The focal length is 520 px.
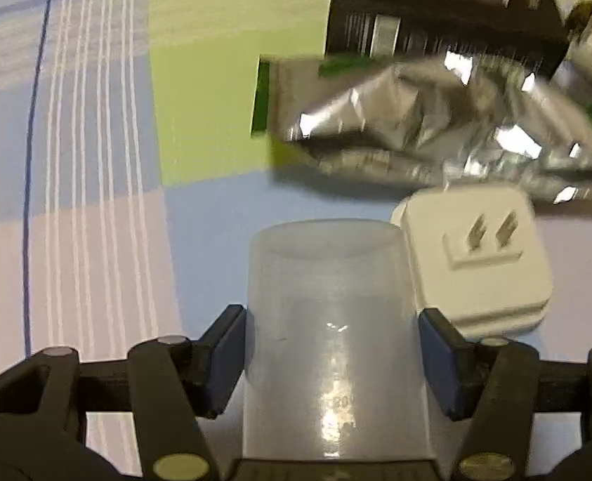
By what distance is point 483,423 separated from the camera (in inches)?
2.82

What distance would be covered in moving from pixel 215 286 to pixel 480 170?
0.418ft

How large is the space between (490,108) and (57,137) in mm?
219

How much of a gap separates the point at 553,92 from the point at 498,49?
44mm

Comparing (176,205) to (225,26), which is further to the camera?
(225,26)

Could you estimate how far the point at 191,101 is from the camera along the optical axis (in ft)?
0.870

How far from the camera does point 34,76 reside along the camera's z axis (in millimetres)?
275

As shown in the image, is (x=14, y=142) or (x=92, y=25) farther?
(x=92, y=25)

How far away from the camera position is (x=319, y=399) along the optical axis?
4.71 inches

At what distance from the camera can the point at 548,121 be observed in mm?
214

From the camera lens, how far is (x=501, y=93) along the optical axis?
217 millimetres

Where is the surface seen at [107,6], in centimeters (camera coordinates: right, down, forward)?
(-12.4, -14.7, 29.8)

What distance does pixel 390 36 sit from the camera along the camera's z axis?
249 mm

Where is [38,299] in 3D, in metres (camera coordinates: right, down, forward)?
(-0.117, 0.029, 0.218)

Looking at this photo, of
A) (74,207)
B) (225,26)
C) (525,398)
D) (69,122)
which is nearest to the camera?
(525,398)

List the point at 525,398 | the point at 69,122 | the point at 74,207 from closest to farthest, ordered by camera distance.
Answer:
the point at 525,398 < the point at 74,207 < the point at 69,122

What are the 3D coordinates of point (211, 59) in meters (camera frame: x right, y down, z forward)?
(-0.048, -0.100, 0.278)

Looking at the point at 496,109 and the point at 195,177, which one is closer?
the point at 496,109

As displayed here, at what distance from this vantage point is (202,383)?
103 millimetres

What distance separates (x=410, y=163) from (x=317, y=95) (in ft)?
0.168

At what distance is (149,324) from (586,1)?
0.330 meters

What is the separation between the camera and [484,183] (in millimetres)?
222

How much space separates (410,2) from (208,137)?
122 mm
